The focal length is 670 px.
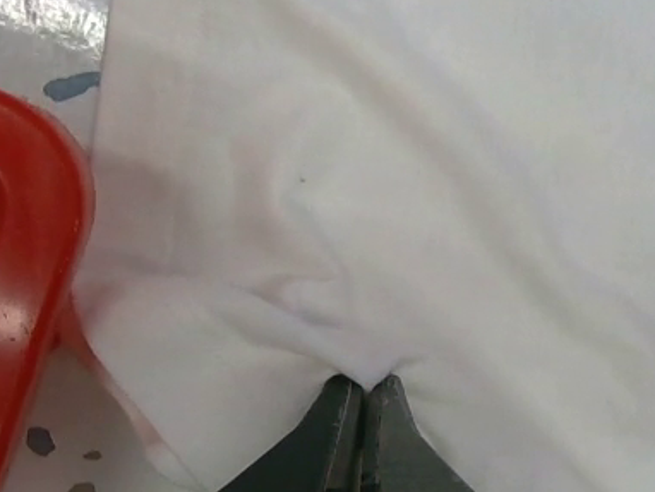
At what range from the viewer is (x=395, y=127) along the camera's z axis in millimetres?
212

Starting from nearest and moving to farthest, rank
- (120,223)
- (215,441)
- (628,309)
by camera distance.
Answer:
(215,441)
(120,223)
(628,309)

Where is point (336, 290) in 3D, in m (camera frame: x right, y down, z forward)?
(0.003, 0.014, 0.211)

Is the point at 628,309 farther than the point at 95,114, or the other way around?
the point at 628,309

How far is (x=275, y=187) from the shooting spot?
0.682 feet

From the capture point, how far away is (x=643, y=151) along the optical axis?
0.730 feet

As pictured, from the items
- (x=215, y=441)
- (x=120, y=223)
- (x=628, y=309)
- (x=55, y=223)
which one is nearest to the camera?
(x=55, y=223)

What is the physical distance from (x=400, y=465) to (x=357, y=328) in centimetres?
12.4

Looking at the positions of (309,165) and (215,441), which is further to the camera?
(309,165)

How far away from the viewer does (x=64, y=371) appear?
209mm

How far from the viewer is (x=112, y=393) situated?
0.20m

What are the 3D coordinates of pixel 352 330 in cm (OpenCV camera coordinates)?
(0.8, 2.7, 21.3)

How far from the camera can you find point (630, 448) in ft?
0.77

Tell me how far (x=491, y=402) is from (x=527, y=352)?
2.1 cm

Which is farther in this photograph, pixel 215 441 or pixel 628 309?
pixel 628 309

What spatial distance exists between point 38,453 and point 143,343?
0.184ft

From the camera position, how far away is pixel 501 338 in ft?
0.73

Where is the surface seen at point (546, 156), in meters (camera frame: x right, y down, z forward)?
(0.073, -0.030, 0.219)

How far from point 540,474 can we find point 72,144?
7.37 inches

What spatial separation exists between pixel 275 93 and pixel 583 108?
0.10 metres

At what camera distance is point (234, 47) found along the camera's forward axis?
0.20 metres

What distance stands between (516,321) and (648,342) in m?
0.05

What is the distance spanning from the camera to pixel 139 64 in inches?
7.94
